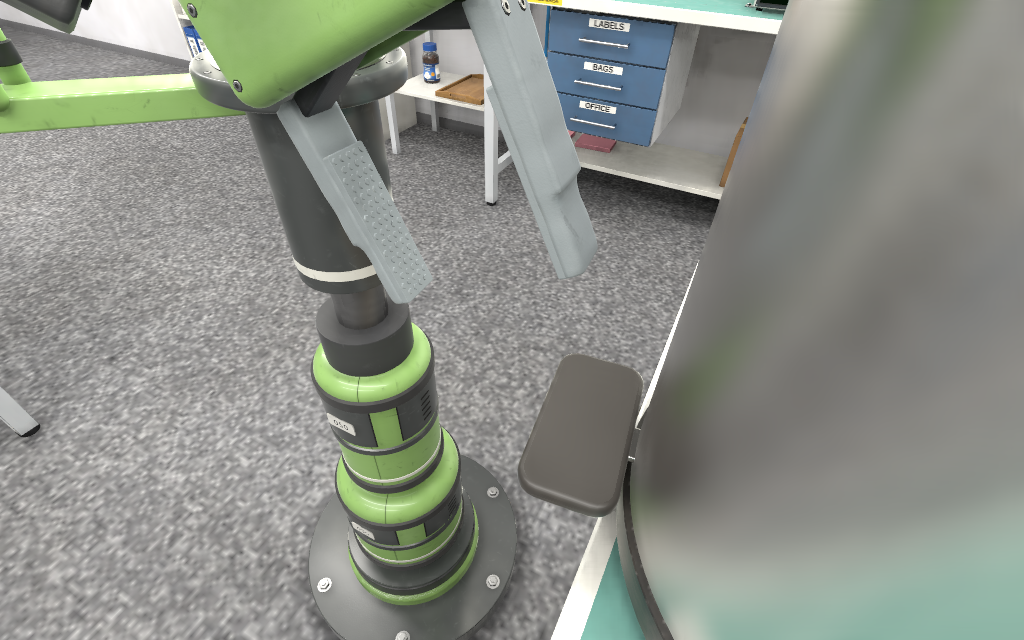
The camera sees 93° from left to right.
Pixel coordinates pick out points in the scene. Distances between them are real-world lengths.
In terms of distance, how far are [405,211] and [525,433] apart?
3.974 feet

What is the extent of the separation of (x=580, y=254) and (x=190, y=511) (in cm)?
124.5

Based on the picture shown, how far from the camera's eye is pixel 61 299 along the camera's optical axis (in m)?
1.587

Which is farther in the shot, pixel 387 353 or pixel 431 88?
pixel 431 88

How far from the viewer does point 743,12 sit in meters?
1.356

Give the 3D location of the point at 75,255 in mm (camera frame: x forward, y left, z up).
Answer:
(1768, 1585, 234)

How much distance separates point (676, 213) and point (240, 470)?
1857 millimetres

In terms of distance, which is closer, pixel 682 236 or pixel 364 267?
pixel 364 267

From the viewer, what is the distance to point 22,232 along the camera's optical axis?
1868mm

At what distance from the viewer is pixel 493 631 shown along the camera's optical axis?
919 mm

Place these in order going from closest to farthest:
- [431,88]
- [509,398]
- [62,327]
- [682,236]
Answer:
[509,398]
[62,327]
[682,236]
[431,88]

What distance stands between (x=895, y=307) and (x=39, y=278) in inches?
90.98

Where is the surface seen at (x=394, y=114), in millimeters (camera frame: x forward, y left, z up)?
(2367, 571, 999)

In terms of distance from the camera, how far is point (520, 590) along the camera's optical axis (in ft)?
3.195

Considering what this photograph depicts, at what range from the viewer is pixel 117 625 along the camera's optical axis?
0.909 meters

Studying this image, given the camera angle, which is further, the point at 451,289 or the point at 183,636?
the point at 451,289

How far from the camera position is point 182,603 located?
0.940 metres

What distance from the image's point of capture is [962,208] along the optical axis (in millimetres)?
74

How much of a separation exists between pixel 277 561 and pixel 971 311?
1.189 meters

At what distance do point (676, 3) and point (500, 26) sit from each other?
63.81 inches

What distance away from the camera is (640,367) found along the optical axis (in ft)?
4.706

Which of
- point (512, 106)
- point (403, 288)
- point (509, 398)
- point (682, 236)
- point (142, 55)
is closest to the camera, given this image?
point (512, 106)

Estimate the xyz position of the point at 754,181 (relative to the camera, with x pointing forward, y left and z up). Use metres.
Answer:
(0.127, -0.063, 0.036)
